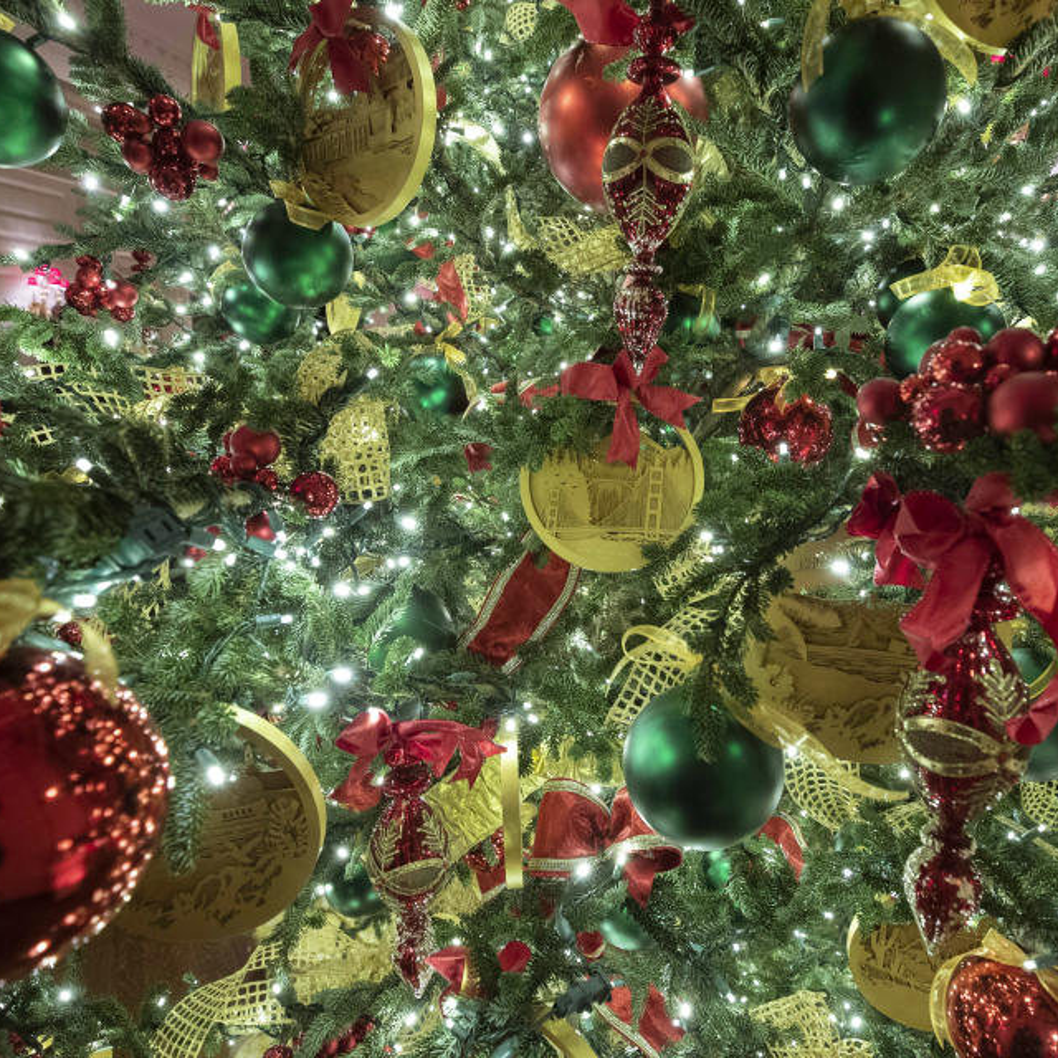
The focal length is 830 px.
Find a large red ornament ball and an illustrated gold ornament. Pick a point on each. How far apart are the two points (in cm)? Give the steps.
Large red ornament ball: pixel (594, 114), depth ≈ 67.7 cm
Illustrated gold ornament: pixel (240, 848), depth ≈ 64.0 cm
Gap in the image plane ≈ 64.6 cm
Depth gap = 67.7 − 64.0 = 3.7 cm
Total distance = √(gap in the image plane² + depth gap²) = √(64.6² + 3.7²) = 64.7 cm
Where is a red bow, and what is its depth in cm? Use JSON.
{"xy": [967, 567], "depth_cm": 44.8}
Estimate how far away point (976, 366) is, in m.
0.412
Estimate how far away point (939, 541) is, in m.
0.449
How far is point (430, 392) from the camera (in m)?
0.940
